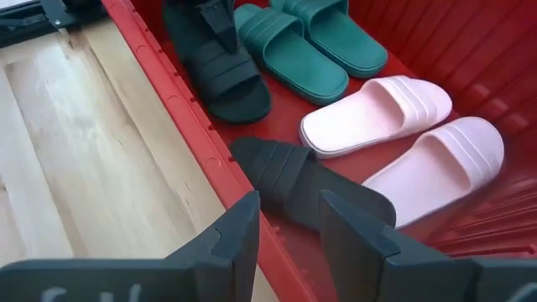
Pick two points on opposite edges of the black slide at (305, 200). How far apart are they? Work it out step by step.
True span ≈ 8.2 cm
Endpoints: (296, 222), (322, 164)
Apparent span = √((322 − 296)² + (222 − 164)²) = 64 px
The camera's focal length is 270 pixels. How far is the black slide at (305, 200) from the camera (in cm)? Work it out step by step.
Depth = focal length × true span / apparent span = 270 × 8.2 / 64 = 34.6 cm
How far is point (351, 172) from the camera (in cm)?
40.9
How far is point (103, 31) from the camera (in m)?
0.520
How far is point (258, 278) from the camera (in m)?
0.347
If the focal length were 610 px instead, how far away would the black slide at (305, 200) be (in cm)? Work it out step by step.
Depth = focal length × true span / apparent span = 610 × 8.2 / 64 = 78.2 cm
